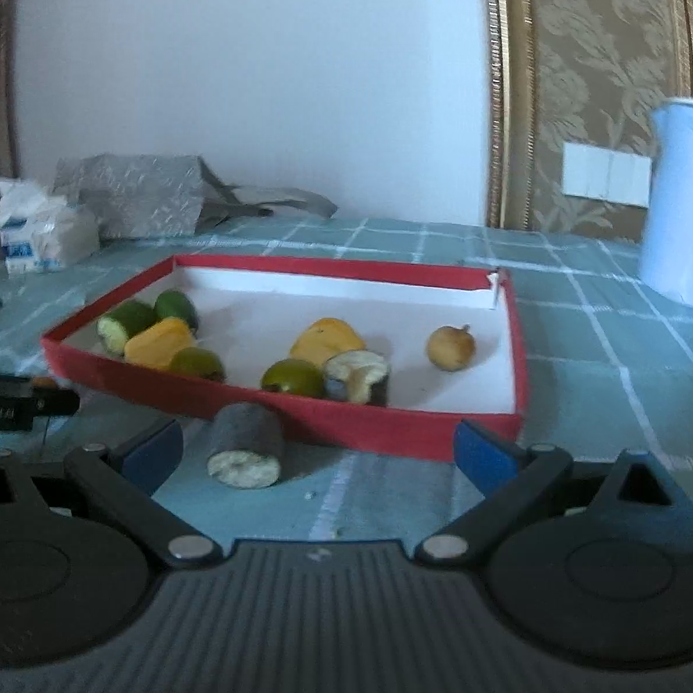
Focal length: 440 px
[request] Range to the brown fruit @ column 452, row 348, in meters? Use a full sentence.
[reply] Measured from the camera, the brown fruit @ column 452, row 348 is 0.263 m away.
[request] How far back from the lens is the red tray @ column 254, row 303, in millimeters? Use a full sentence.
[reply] The red tray @ column 254, row 303 sits 384 mm from the camera.
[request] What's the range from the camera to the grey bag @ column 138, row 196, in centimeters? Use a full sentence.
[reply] In camera coordinates, the grey bag @ column 138, row 196 has a depth of 59.9 cm.
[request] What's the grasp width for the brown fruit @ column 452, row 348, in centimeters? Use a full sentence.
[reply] From the image, the width of the brown fruit @ column 452, row 348 is estimated at 3.2 cm.
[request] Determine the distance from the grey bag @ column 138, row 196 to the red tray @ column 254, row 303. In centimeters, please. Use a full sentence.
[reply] Taking depth into account, the grey bag @ column 138, row 196 and the red tray @ column 254, row 303 are 34.8 cm apart.
